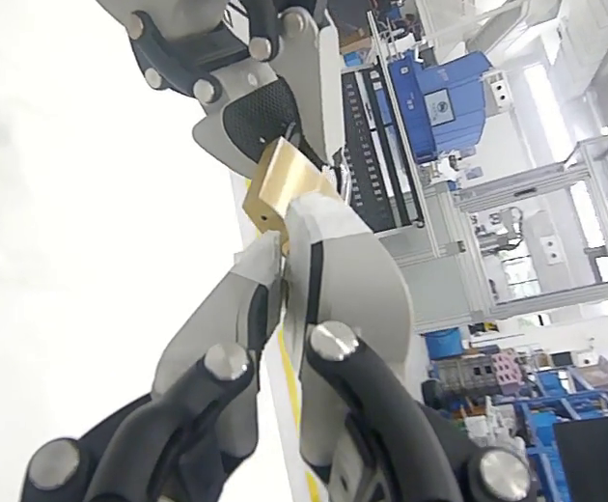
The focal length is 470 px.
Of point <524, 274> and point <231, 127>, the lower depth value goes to point <231, 127>.
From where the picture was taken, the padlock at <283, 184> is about 149 millimeters away.
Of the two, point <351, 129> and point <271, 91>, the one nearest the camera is point <271, 91>.
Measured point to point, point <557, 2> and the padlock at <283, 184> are 7411 millimeters apart.
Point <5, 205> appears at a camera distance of 277 millimeters.
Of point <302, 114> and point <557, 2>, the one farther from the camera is point <557, 2>.
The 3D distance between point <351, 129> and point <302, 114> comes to 2729 millimeters.
